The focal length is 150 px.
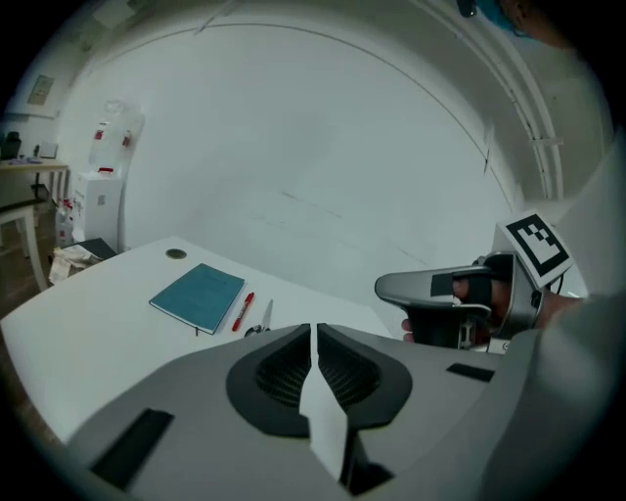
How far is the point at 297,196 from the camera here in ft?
2.197

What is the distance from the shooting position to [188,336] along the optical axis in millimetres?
197

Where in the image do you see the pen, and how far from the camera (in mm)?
(244, 311), 323 mm

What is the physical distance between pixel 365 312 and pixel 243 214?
719 mm

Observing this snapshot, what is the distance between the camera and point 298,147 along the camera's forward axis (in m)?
0.605

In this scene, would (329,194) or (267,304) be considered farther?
(329,194)

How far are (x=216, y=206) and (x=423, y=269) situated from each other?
4.171 ft

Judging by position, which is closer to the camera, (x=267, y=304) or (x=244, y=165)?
(x=267, y=304)

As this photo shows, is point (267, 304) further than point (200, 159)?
No

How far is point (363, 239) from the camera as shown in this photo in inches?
29.63

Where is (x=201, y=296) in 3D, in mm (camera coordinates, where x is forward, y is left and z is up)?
(283, 251, -103)

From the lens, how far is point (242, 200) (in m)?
0.649

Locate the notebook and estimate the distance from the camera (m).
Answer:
(199, 297), 0.277 m

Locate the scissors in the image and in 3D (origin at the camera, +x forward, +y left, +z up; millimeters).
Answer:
[267,317], at (339, 108, -162)

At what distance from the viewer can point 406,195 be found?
0.706m

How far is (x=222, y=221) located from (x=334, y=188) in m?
0.572

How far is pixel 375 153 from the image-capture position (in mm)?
634

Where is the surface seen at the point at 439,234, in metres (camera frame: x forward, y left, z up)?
(0.787, -0.837, 0.114)

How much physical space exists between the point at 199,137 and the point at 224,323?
2.877 feet

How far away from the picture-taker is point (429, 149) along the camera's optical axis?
0.633m
